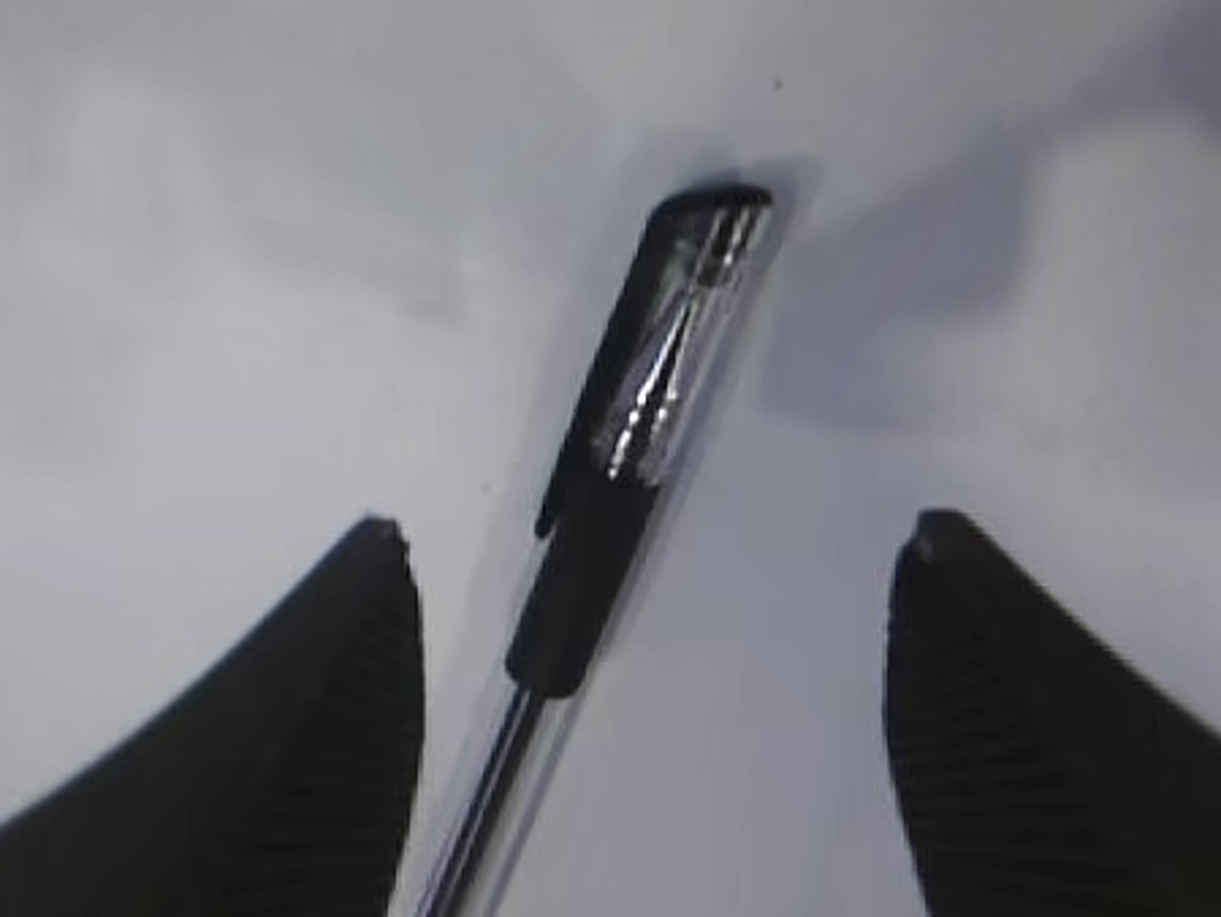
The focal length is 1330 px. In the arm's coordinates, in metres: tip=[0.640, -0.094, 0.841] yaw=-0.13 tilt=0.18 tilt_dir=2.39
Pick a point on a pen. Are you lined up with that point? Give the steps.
Pen: pixel (687, 283)
Spot straight below the gripper: (688, 384)
Gap right in the picture ≈ -0.001 m
Gap up in the picture ≈ 0.012 m
Picture right, in the arm's axes = (cos(yaw), sin(yaw)) = (cos(-0.13), sin(-0.13)) = (0.992, -0.130)
Picture up, in the arm's axes = (-sin(yaw), cos(yaw)) = (0.130, 0.992)
Move = gap right × picture right + gap up × picture up = -0.001 × (0.992, -0.130) + 0.012 × (0.130, 0.992) = (0.001, 0.012) m
Target = tip + move = (0.640, -0.094) + (0.001, 0.012) = (0.641, -0.082) m
Distance to move = √(0.001² + 0.012²) = 0.012 m
Lined up (within 0.02 m)? 0.012 < 0.02, so yes
